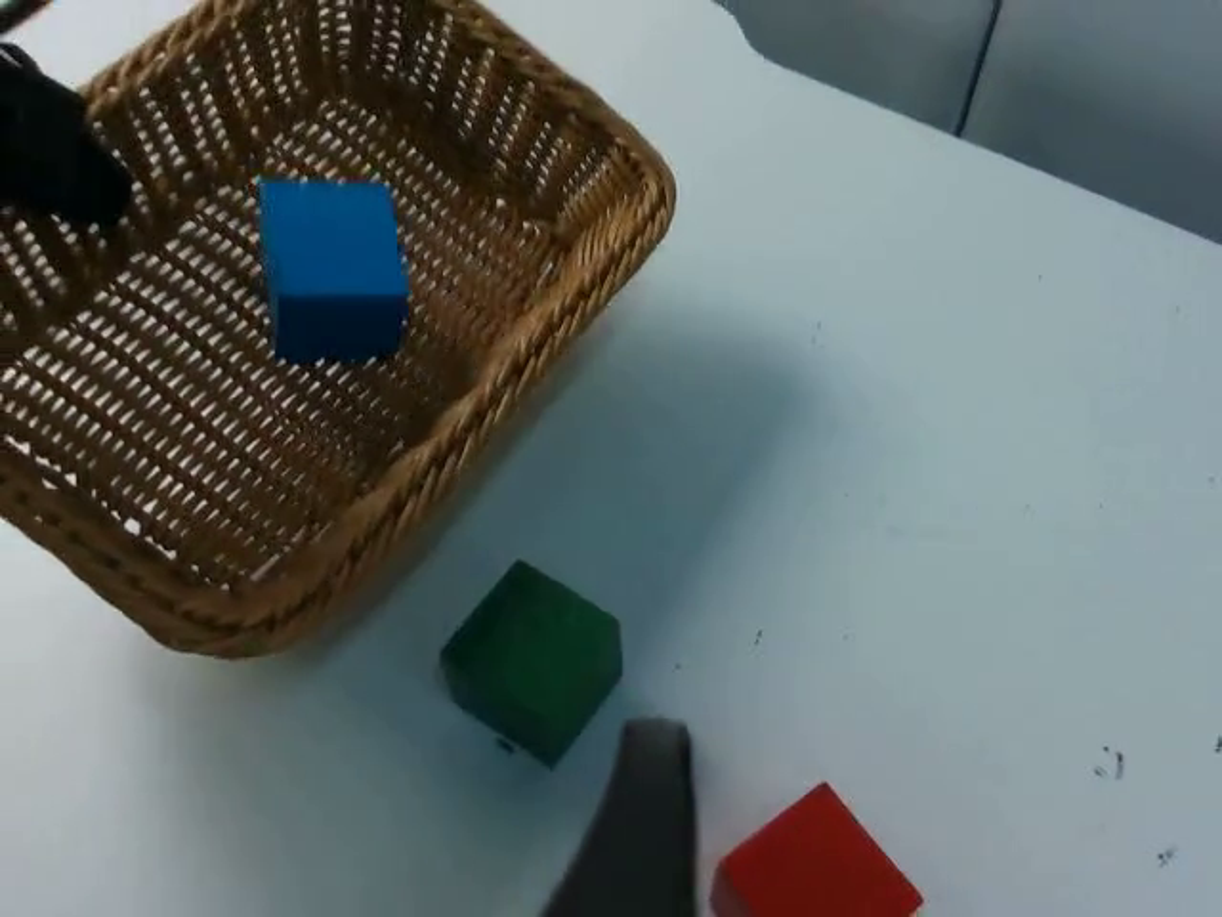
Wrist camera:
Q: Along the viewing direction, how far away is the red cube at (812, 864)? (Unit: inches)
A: About 15.2 in
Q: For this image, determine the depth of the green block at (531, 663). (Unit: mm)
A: About 425 mm
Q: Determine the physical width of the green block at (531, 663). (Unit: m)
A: About 0.062 m
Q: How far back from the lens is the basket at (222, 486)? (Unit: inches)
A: About 18.3 in
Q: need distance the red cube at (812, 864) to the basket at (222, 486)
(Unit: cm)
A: About 26.6 cm
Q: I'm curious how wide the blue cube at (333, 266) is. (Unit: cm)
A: About 5.3 cm
